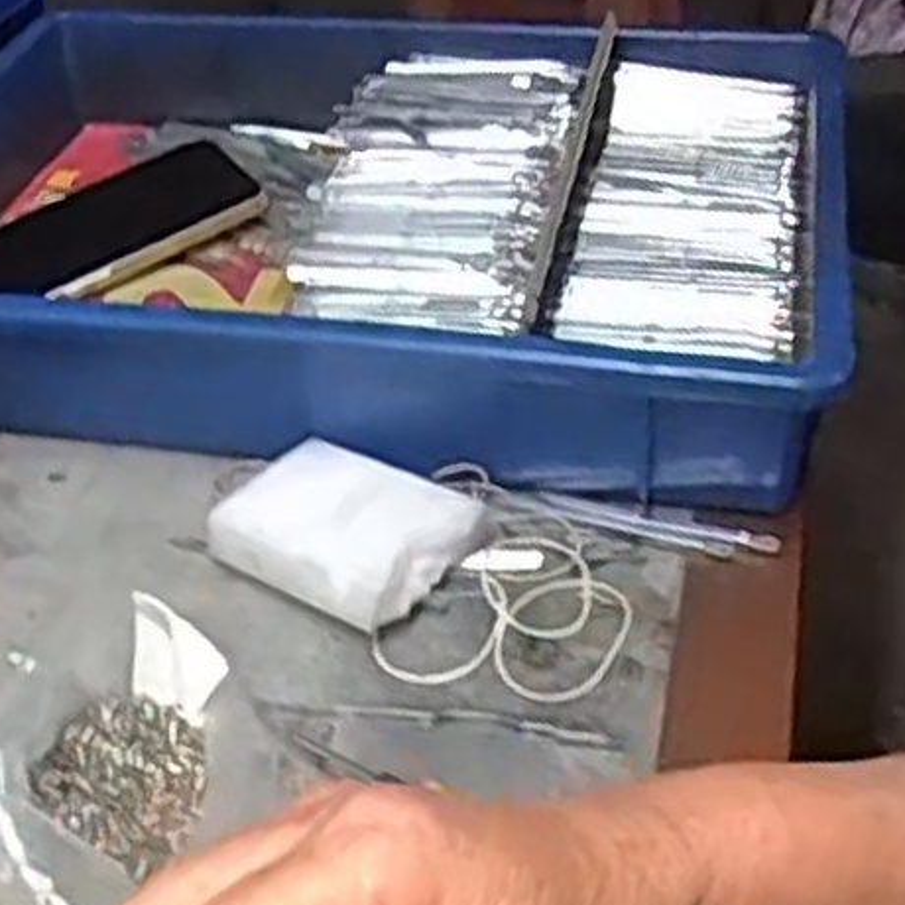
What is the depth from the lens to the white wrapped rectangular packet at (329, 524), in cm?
51.8
